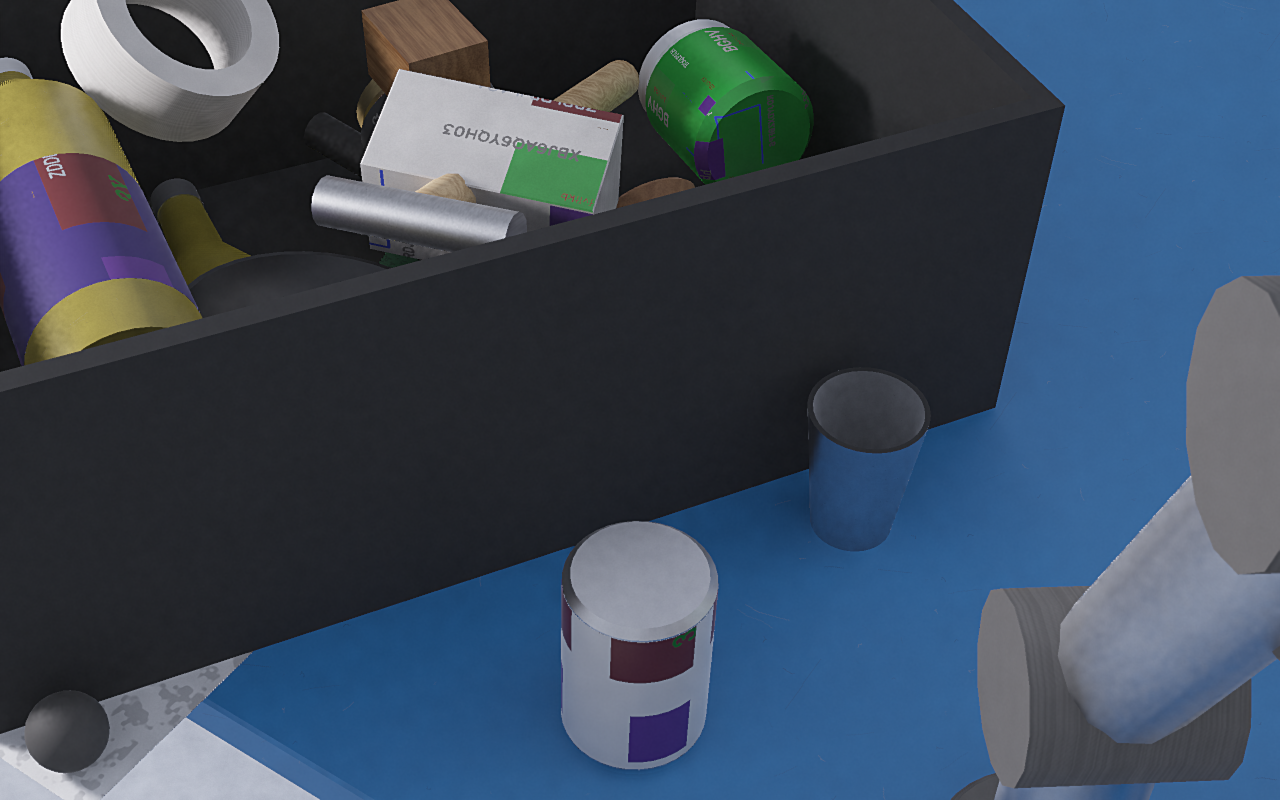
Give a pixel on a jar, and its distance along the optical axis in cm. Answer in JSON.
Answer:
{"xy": [723, 102], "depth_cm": 110.4}

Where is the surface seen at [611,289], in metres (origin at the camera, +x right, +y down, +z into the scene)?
(-0.014, -0.054, 0.913)

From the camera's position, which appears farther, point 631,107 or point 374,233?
point 631,107

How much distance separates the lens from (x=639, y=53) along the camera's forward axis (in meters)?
1.334

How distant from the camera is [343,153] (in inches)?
47.20

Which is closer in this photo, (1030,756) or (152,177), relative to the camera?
(1030,756)

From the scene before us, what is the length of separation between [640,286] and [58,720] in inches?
13.76

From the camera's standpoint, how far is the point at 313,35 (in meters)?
1.206

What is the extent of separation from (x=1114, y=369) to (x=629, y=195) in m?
0.324

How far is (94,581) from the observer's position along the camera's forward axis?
89.0 centimetres

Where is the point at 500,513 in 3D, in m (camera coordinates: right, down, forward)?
(-0.074, 0.060, 0.987)

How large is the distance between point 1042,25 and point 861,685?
663mm

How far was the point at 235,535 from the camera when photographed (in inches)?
35.87

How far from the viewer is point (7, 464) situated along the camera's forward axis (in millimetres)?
820

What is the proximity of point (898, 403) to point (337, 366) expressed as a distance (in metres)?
0.320

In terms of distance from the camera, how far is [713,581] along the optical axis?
34.50 inches

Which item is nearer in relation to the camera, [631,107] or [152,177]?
[152,177]

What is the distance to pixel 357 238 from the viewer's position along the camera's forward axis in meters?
1.214
